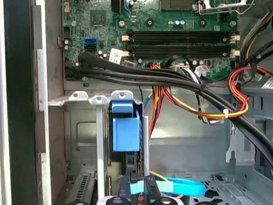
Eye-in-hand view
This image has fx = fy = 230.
how far between the motherboard at pixel (168, 9) and the point at (68, 113) 20.5 cm
Based on this photo, what's the distance between the point at (52, 175) and the point at (8, 144)? 10.7 cm
Which one is more distant from the lens: the point at (10, 195) or the motherboard at pixel (168, 9)? the motherboard at pixel (168, 9)
Kindly provide the distance between the point at (162, 142) and the point at (10, 195). 22.8 cm
I want to know how far the point at (188, 41) is from the point at (242, 75). 8.7 cm
